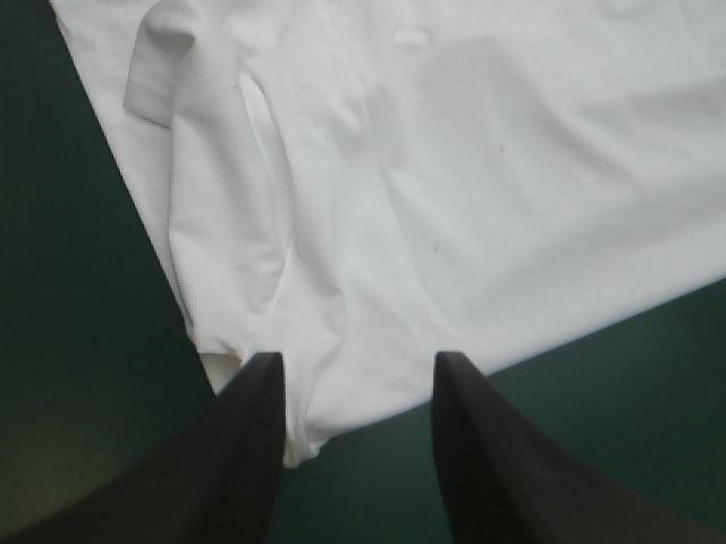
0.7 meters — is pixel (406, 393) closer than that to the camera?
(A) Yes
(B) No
A
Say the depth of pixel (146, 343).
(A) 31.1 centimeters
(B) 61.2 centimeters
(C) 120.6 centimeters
A
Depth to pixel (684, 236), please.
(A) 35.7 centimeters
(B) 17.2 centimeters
A
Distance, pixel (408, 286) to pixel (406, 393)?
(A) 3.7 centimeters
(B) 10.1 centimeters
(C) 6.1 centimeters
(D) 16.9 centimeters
C
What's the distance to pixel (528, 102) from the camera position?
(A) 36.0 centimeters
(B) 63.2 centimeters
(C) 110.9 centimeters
A
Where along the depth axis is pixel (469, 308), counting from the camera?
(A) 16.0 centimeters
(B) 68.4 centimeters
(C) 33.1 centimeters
C
